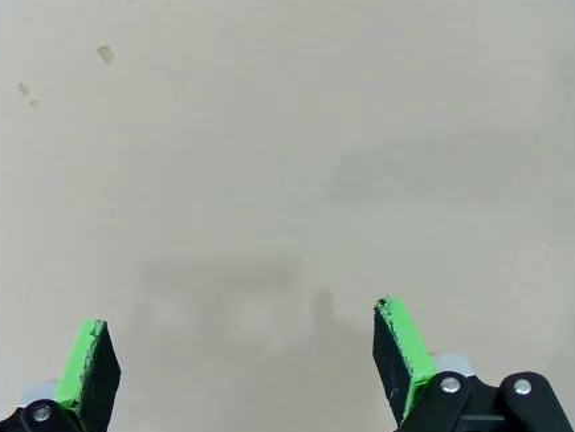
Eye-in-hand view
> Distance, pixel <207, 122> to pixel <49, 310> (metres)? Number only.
0.144
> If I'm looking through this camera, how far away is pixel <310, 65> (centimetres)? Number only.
25.6
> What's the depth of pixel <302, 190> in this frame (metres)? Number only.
0.253
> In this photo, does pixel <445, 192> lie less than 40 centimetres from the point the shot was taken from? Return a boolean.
True
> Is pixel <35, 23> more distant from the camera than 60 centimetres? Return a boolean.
False
